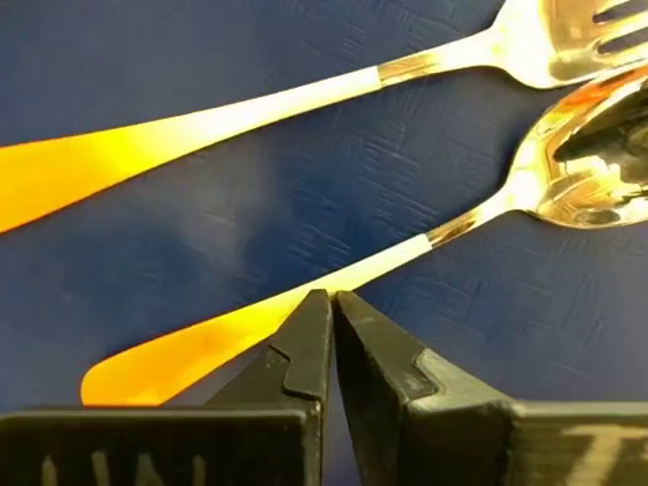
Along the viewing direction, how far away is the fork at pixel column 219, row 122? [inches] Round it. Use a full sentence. In this image, the depth of the fork at pixel column 219, row 122 is roughly 4 inches.
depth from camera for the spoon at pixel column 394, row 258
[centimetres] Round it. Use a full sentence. The camera is separated from the spoon at pixel column 394, row 258 by 12 centimetres.
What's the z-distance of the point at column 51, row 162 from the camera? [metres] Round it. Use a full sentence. The z-distance from the camera to the point at column 51, row 162 is 0.11 metres.
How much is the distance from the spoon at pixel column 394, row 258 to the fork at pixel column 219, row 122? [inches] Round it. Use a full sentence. The straight-line distance between the spoon at pixel column 394, row 258 and the fork at pixel column 219, row 122 is 2 inches.
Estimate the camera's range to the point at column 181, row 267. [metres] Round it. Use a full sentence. In camera coordinates, the point at column 181, row 267 has a depth of 0.12 metres.
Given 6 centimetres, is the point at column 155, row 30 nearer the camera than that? no
